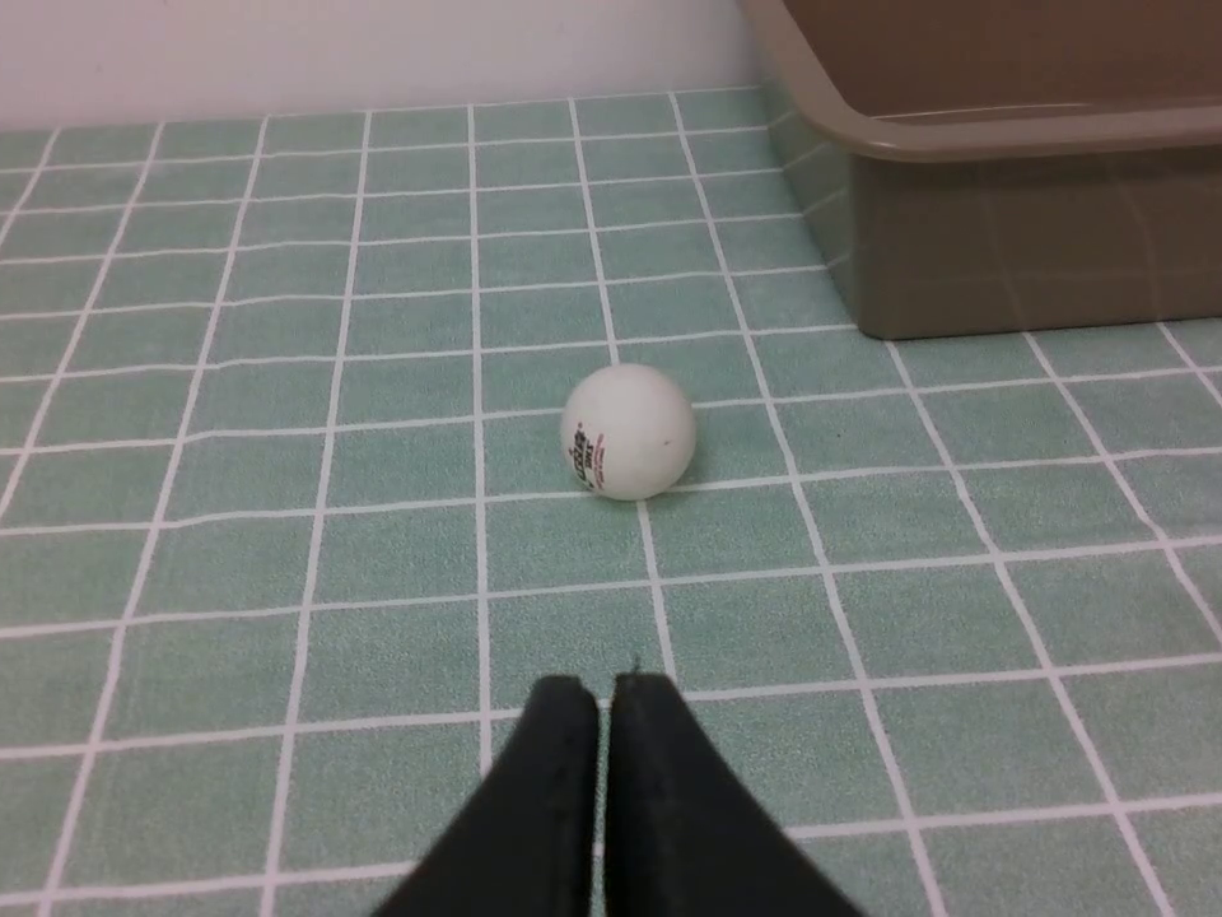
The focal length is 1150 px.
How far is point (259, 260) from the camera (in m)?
0.441
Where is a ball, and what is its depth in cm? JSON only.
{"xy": [626, 415], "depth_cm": 31.5}
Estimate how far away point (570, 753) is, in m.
0.096
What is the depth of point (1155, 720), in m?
0.282
